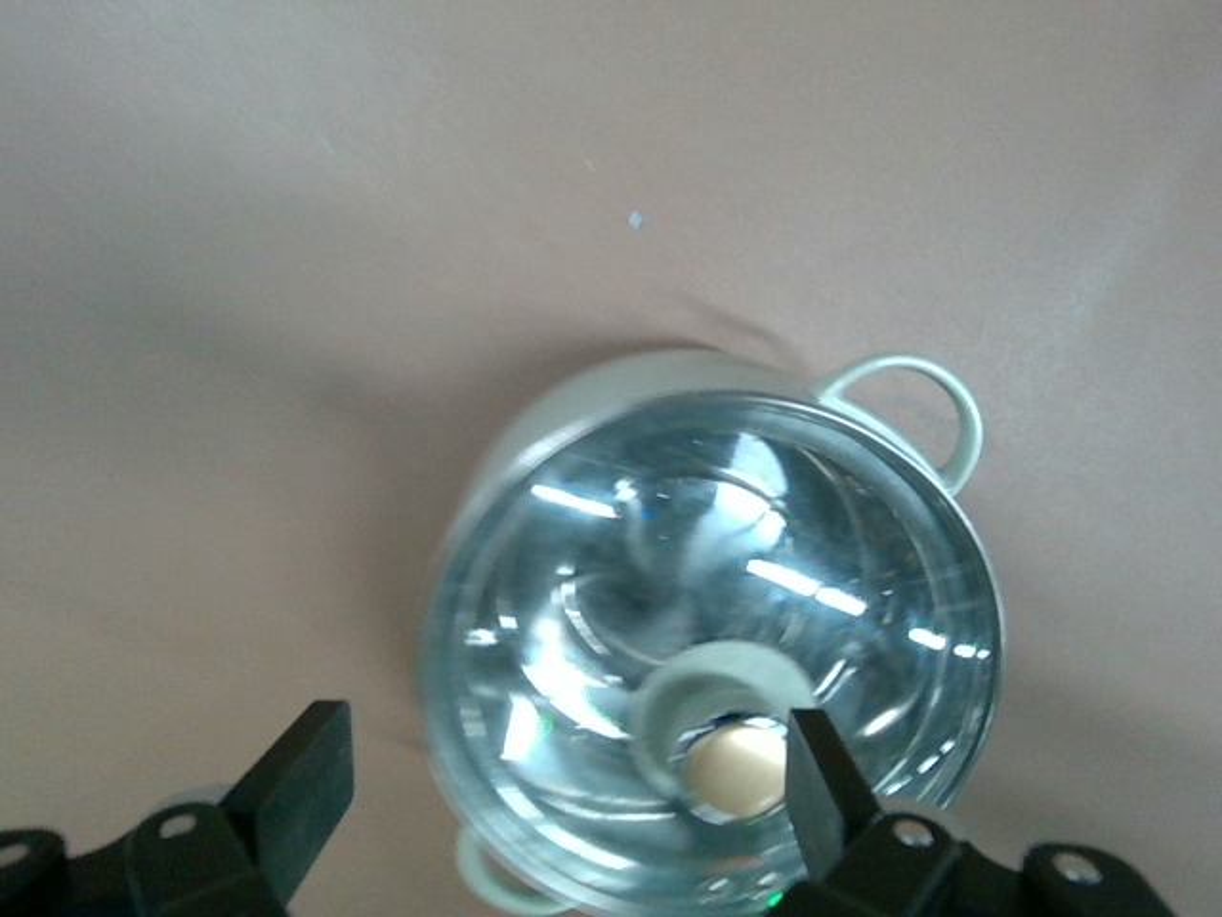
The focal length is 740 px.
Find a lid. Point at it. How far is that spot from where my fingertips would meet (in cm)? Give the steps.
Where the fingertips would meet: pixel (570, 746), depth ≈ 16.4 cm
Lid: pixel (728, 558), depth ≈ 40.5 cm
Forward = object depth - fingertip depth = 40.5 - 16.4 = 24.1 cm
Right of the fingertips ≈ 7.1 cm
Down from the fingertips ≈ -1.2 cm
Straight-line distance = √(forward² + right² + down²) = √(24.1² + 7.1² + (-1.2)²) = 25.2 cm
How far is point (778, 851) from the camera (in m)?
0.31
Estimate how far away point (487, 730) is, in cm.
31.5
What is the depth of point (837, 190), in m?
0.39
